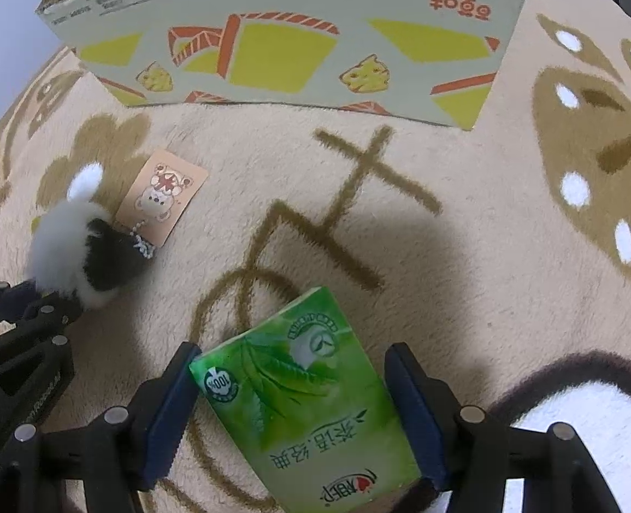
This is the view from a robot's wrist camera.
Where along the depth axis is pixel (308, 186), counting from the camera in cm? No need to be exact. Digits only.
17
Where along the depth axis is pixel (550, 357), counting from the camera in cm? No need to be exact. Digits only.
13
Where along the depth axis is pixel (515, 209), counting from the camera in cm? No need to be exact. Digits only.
16
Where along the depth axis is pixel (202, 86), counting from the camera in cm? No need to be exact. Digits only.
18
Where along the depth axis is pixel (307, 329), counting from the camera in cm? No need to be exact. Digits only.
10
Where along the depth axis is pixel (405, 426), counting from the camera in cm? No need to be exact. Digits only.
9
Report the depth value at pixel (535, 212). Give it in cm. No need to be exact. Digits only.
15
